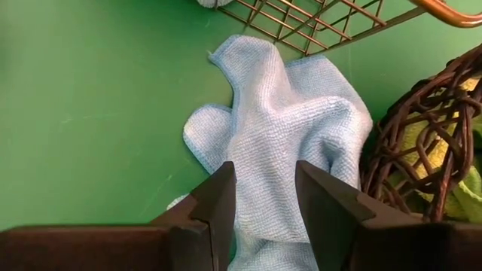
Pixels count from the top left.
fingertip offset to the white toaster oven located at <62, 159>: not in frame
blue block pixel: blue block not visible
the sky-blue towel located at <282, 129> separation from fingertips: 52 mm
